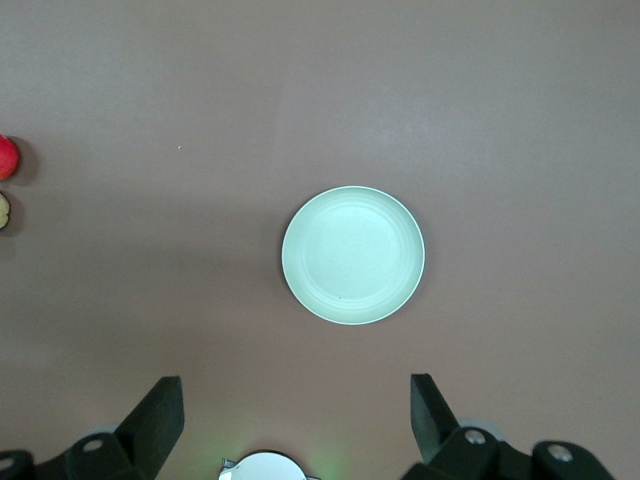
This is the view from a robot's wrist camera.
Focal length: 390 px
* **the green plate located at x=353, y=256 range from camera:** 63 centimetres
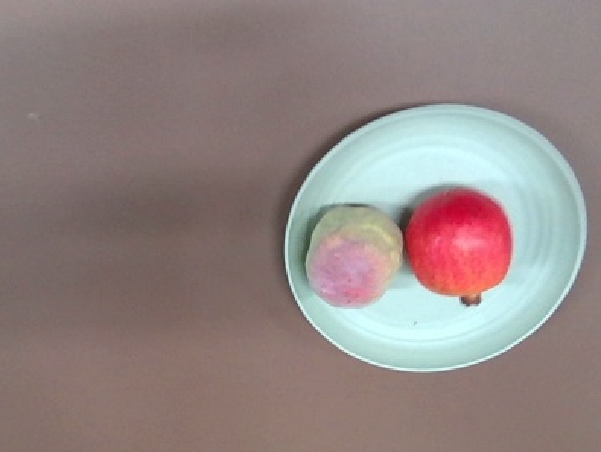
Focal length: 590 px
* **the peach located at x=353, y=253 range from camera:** 43 centimetres
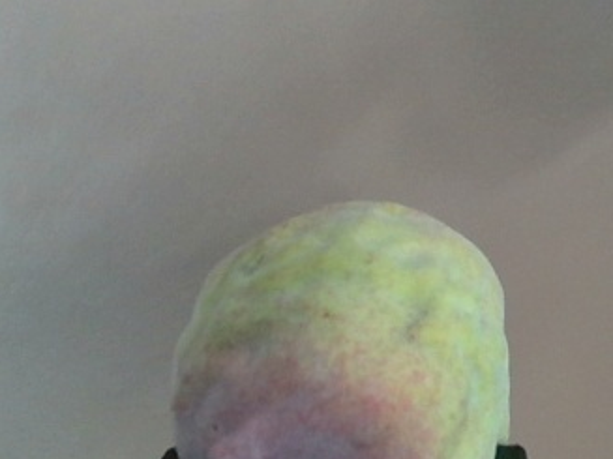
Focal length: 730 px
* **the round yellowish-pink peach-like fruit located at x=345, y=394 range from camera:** 12 centimetres
